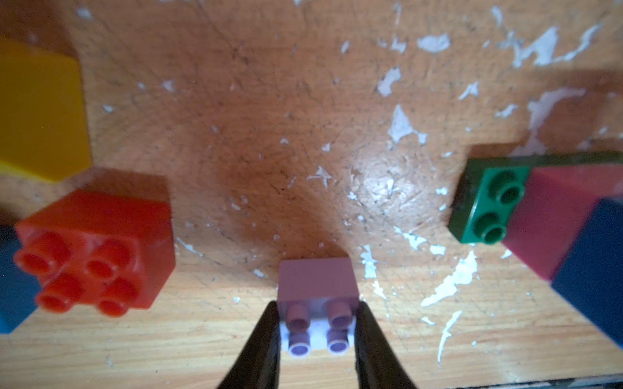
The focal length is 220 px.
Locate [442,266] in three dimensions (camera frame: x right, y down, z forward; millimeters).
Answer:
(62, 36, 106)

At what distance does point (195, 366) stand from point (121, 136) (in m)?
0.13

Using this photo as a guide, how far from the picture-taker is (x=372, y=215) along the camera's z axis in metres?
0.09

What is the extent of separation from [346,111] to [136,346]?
15.4 cm

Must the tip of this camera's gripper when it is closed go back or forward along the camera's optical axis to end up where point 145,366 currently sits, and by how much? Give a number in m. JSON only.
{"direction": "forward", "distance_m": 0.030}

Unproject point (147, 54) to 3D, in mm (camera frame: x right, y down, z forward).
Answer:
(-47, -35, 60)

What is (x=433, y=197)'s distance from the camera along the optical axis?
0.289ft

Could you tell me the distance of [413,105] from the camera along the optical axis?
7.1cm

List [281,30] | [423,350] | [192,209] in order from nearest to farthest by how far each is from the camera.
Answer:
[281,30], [192,209], [423,350]

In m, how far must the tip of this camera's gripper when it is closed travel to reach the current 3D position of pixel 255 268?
0.03

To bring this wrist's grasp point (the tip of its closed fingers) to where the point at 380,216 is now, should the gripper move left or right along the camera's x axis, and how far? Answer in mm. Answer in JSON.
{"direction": "right", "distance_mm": 27}

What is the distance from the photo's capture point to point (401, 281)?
0.11 metres

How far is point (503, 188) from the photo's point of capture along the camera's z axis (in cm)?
7.5

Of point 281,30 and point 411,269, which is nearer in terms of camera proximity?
point 281,30

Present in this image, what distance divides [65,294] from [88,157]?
4.1 cm

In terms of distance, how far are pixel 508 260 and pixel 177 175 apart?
15.1cm

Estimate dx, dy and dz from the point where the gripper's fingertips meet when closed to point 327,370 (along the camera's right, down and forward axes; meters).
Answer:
(0.008, 0.059, 0.044)

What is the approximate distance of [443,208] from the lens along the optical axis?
9.1cm

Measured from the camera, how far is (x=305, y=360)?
133mm

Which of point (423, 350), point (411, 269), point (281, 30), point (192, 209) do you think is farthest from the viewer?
point (423, 350)

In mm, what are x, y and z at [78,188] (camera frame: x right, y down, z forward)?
(-83, 0, 76)

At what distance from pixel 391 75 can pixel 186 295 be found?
0.397ft

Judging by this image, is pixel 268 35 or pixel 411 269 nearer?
pixel 268 35

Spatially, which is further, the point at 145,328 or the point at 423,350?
the point at 423,350

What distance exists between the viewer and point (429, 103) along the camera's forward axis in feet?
0.23

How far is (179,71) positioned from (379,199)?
78mm

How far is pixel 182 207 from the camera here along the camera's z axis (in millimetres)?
82
